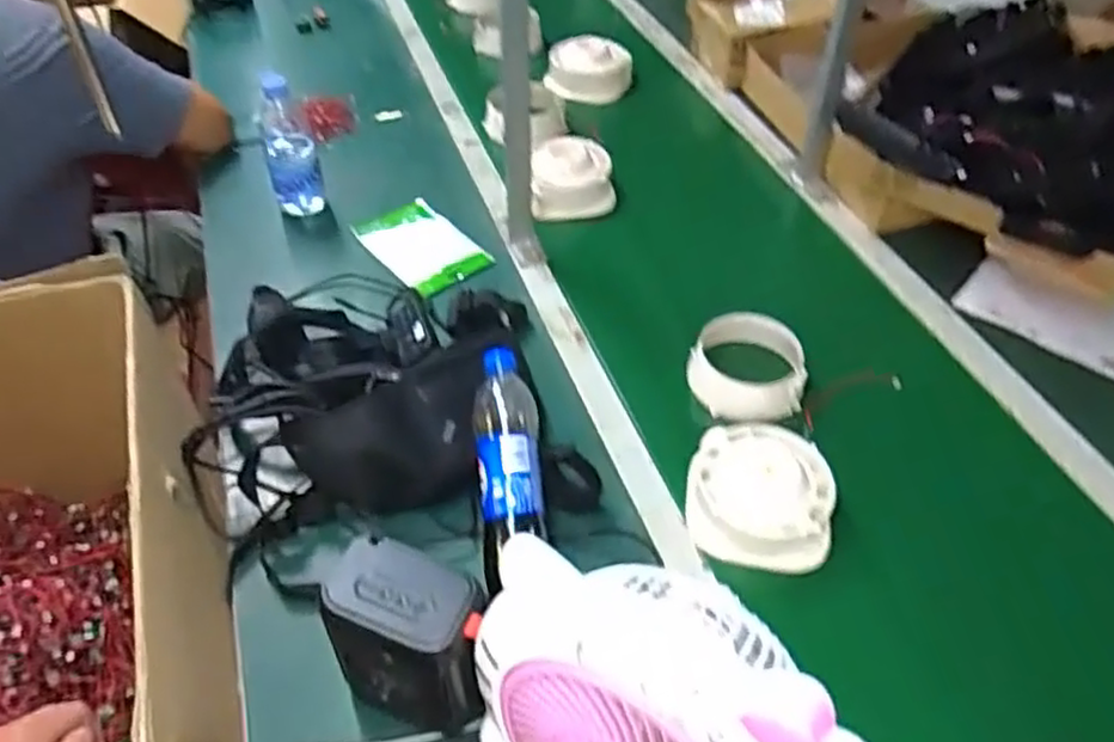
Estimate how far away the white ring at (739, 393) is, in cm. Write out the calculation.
Edges: (686, 370), (807, 370)
Real size ≈ 14.0 cm
Size in the image = 807 - 686 = 121 px
Focal length ≈ 820 px
Distance from the camera = focal length * real size / size in the image = 820 * 14.0 / 121 = 94.9 cm
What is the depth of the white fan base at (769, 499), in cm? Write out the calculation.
Edges: (685, 499), (837, 499)
Real size ≈ 15.5 cm
Size in the image = 837 - 685 = 152 px
Distance from the camera = focal length * real size / size in the image = 820 * 15.5 / 152 = 83.6 cm
